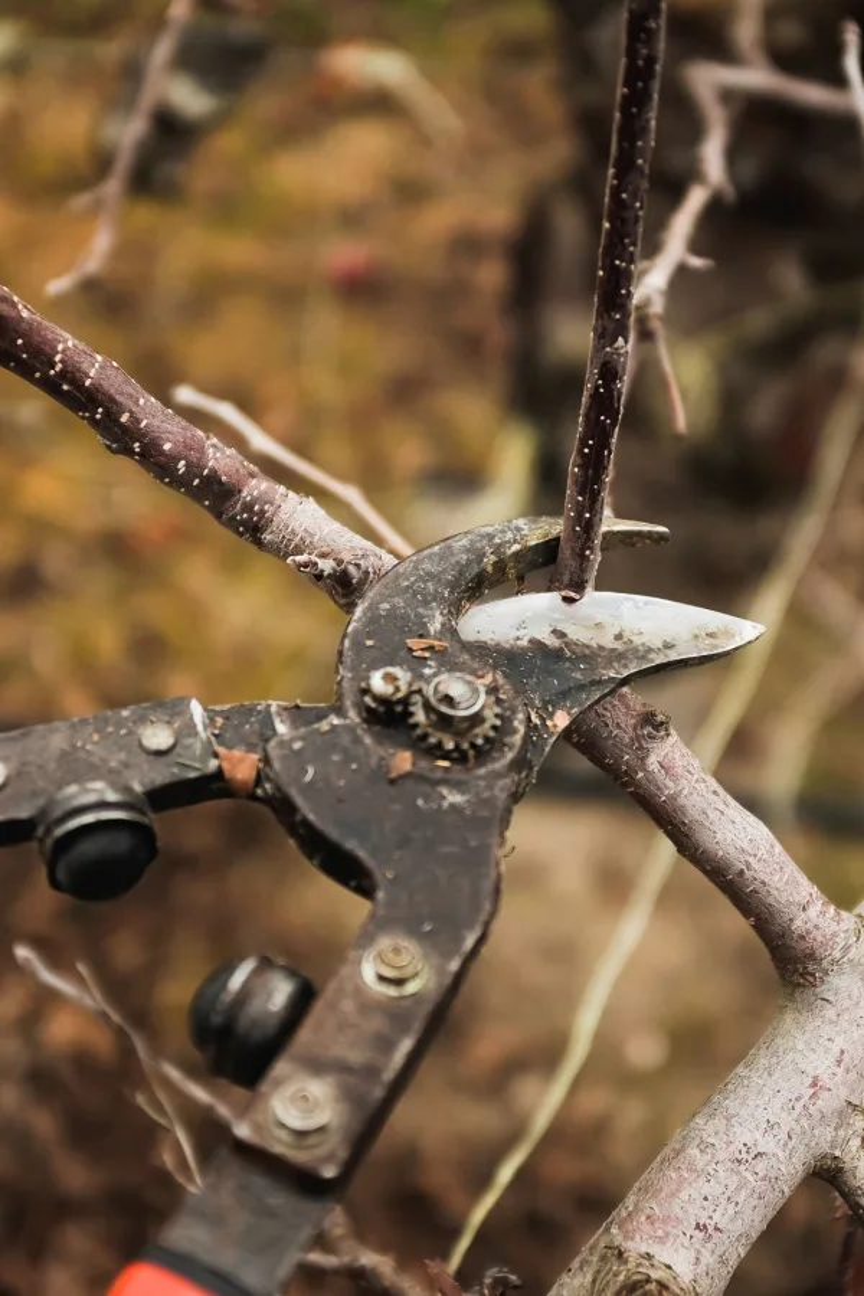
Q1. Width across the curved cutting blade, please.
A1. 2.2 cm.

Q2. Quick one: depth of the pivot bolt @ (454, 716)?
A2. 34.3 cm.

Q3. What is the distance between the gear teeth on pivot @ (452, 736) and the curved cutting blade @ (595, 642), measured point to point?
A3. 3.9 cm.

Q4. What's the minimum gripper opening that fits around the gear teeth on pivot?
A4. 1.8 cm.

Q5. Give me the depth of the gear teeth on pivot.
A5. 34.5 cm.

